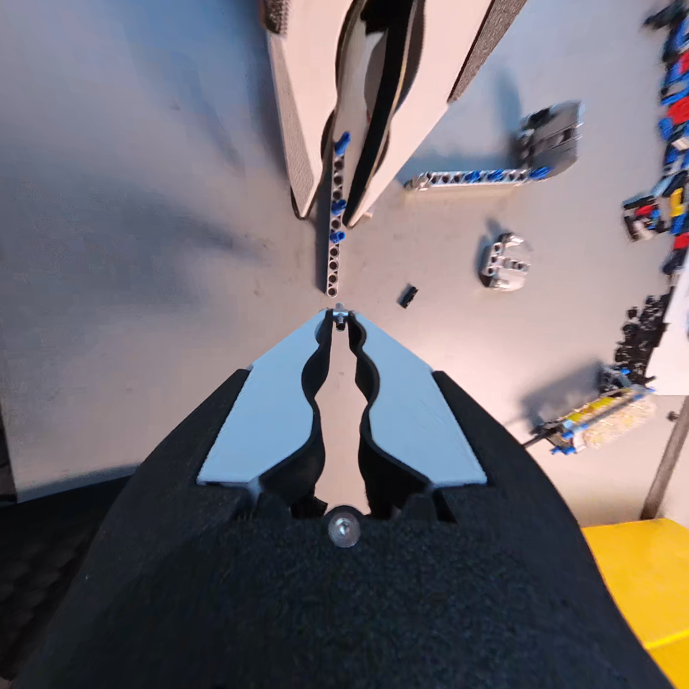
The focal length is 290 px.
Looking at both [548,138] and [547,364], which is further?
[547,364]

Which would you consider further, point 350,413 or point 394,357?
point 350,413

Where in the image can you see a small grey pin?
(339,319)

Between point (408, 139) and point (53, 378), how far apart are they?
0.221m

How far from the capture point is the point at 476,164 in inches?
7.64

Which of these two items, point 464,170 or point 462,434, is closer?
point 462,434

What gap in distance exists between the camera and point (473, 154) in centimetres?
19.2

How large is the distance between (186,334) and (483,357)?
21.6cm

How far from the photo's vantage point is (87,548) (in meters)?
0.170

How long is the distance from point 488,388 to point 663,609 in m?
0.216

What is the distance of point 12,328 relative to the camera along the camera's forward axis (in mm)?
152

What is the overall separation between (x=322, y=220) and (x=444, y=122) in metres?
0.099

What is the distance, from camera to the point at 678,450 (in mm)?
335

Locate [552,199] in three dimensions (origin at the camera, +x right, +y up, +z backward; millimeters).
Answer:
(154, 108, -215)

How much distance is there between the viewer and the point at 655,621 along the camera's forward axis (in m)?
0.216

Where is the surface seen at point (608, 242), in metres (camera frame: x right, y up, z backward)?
(0.216, 0.084, -0.237)

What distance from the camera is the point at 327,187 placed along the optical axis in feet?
0.573

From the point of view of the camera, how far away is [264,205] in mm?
168
